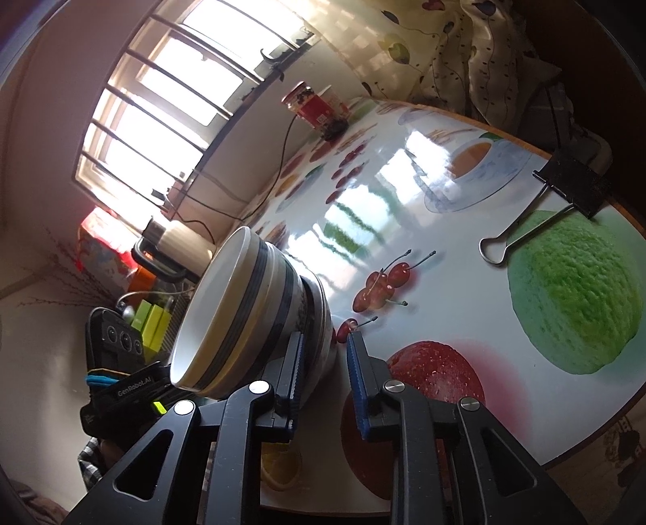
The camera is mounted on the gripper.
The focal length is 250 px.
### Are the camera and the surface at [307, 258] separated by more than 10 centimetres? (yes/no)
yes

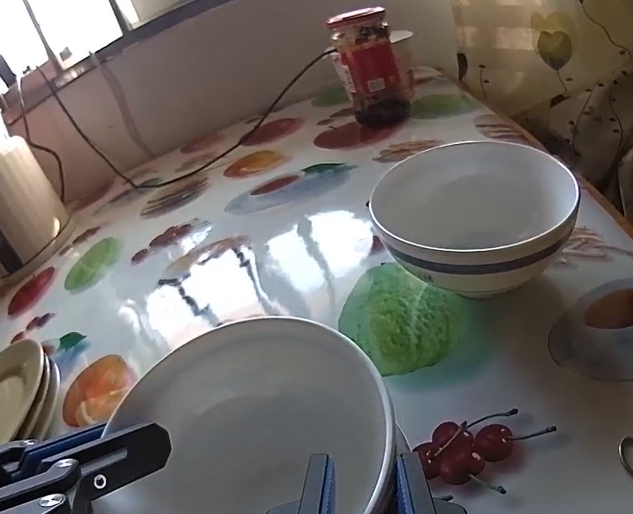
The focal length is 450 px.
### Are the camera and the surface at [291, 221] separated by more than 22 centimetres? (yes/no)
yes

